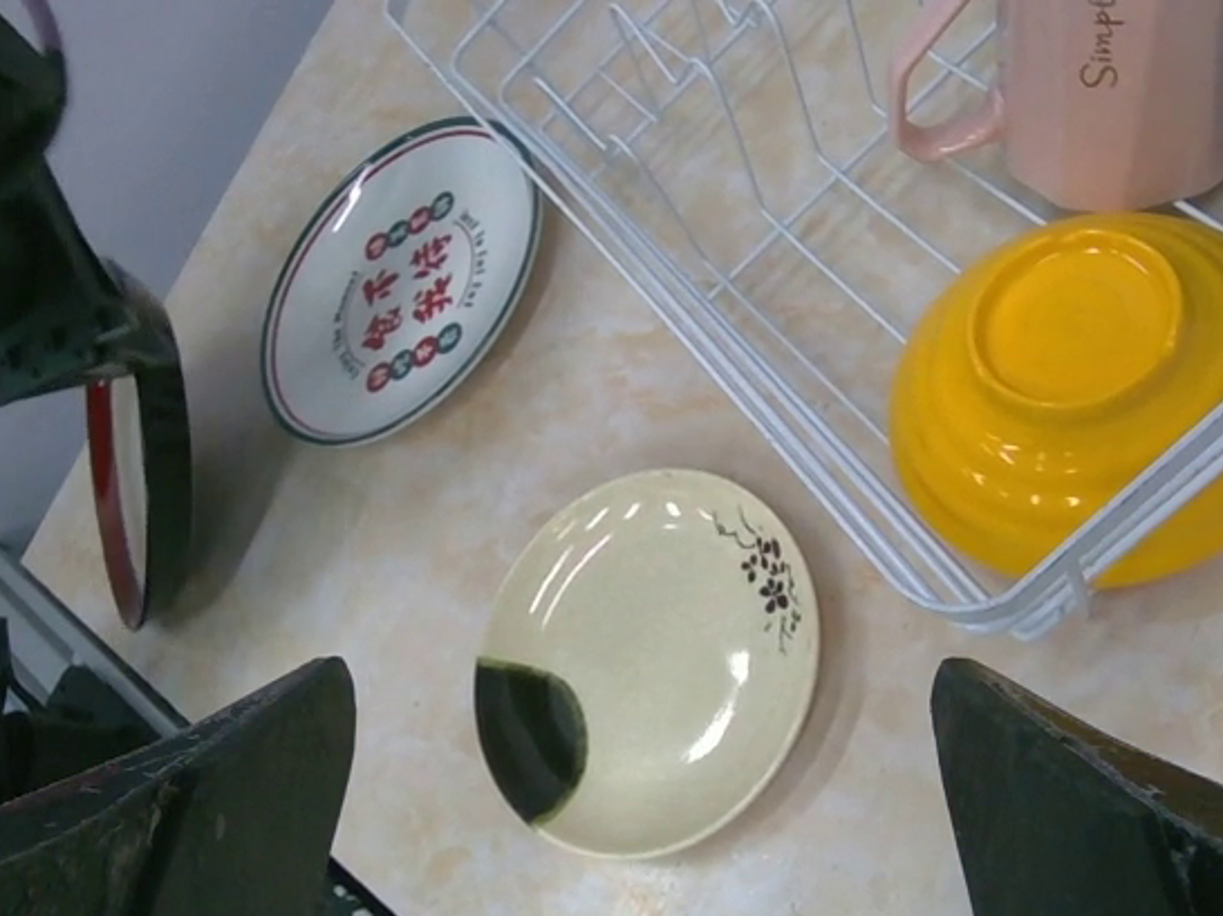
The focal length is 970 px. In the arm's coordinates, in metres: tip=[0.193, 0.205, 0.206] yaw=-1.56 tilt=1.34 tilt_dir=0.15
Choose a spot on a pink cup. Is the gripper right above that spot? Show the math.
Pink cup: pixel (1127, 99)
Going straight down, the gripper lands at: (960, 839)
Offset right in the picture: about 0.092 m
Offset up in the picture: about 0.189 m
Picture right, in the arm's axes = (cos(yaw), sin(yaw)) = (cos(-1.56), sin(-1.56)) = (0.011, -1.000)
Picture up, in the arm's axes = (-sin(yaw), cos(yaw)) = (1.000, 0.011)
Move = offset right * picture right + offset up * picture up = 0.092 * (0.011, -1.000) + 0.189 * (1.000, 0.011) = (0.190, -0.090) m
Goal = tip + move = (0.193, 0.205) + (0.190, -0.090) = (0.383, 0.115) m
Length of the move = sqrt(0.190^2 + (-0.090)^2) = 0.210 m
Lined up (within 0.02 m)? 0.210 >= 0.02, so no
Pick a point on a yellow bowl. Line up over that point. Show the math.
Yellow bowl: pixel (1121, 314)
Going straight down, the gripper lands at: (960, 839)
Offset right in the picture: about 0.077 m
Offset up in the picture: about 0.121 m
Picture right, in the arm's axes = (cos(yaw), sin(yaw)) = (cos(-1.56), sin(-1.56)) = (0.011, -1.000)
Picture up, in the arm's axes = (-sin(yaw), cos(yaw)) = (1.000, 0.011)
Move = offset right * picture right + offset up * picture up = 0.077 * (0.011, -1.000) + 0.121 * (1.000, 0.011) = (0.122, -0.076) m
Goal = tip + move = (0.193, 0.205) + (0.122, -0.076) = (0.315, 0.129) m
Length of the move = sqrt(0.122^2 + (-0.076)^2) = 0.144 m
Lined up before moving (within 0.02 m)? 0.144 >= 0.02, so no
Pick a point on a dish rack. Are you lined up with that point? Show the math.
Dish rack: pixel (693, 110)
Going straight down, the gripper lands at: (960, 839)
Offset right in the picture: about -0.085 m
Offset up in the picture: about 0.352 m
Picture right, in the arm's axes = (cos(yaw), sin(yaw)) = (cos(-1.56), sin(-1.56)) = (0.011, -1.000)
Picture up, in the arm's axes = (-sin(yaw), cos(yaw)) = (1.000, 0.011)
Move = offset right * picture right + offset up * picture up = -0.085 * (0.011, -1.000) + 0.352 * (1.000, 0.011) = (0.351, 0.089) m
Goal = tip + move = (0.193, 0.205) + (0.351, 0.089) = (0.544, 0.294) m
Length of the move = sqrt(0.351^2 + 0.089^2) = 0.362 m
Lined up (within 0.02 m)? 0.362 >= 0.02, so no
